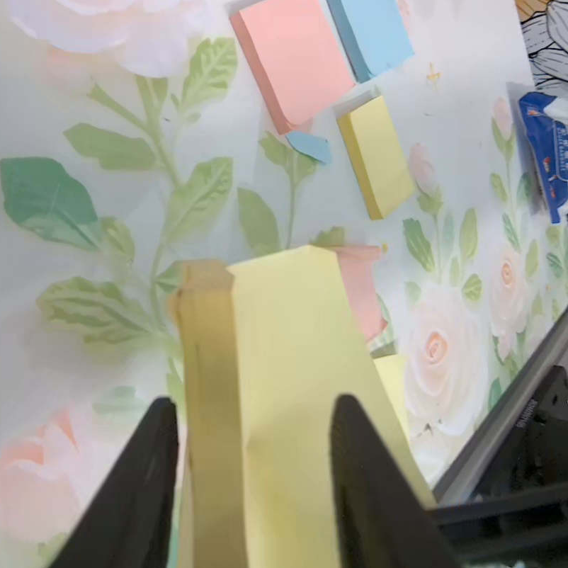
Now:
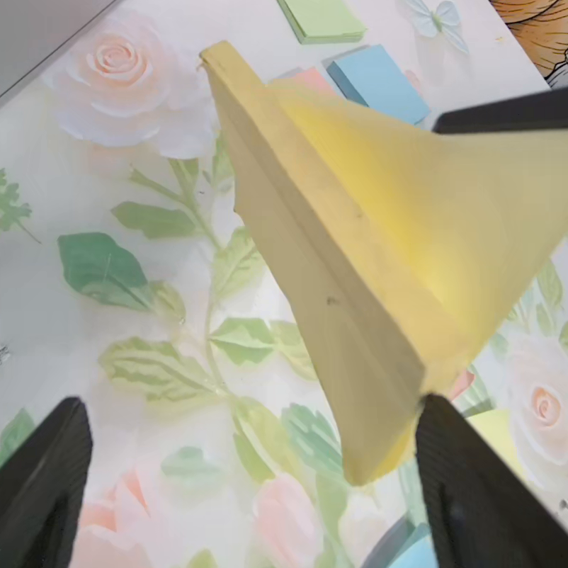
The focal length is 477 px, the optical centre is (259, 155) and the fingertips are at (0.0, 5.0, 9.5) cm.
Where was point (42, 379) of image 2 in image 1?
out of view
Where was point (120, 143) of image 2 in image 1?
[81, 48]
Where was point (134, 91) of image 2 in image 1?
out of view
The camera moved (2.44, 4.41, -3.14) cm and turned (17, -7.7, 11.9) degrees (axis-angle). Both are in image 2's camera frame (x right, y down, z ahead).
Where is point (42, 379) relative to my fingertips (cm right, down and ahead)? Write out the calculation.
Match in image 1: out of view, so can't triangulate
Estimated depth ≈ 20.2 cm
Right of the camera ≈ -9.2 cm
Down from the camera ≈ 8.9 cm
From the fingertips = (right, down, depth) - fingertips = (-9.2, 8.9, 20.2) - (0.0, 5.0, 9.5) = (-9.2, 3.9, 10.7) cm
Would closing now pinch that exact spot? no
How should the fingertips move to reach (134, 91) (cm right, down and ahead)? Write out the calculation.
Match in image 1: out of view, so can't triangulate
Estimated depth ≈ 29.8 cm
Right of the camera ≈ -7.8 cm
Down from the camera ≈ -3.7 cm
From the fingertips = (right, down, depth) - fingertips = (-7.8, -3.7, 29.8) - (0.0, 5.0, 9.5) = (-7.8, -8.7, 20.3) cm
Would closing now pinch that exact spot? no
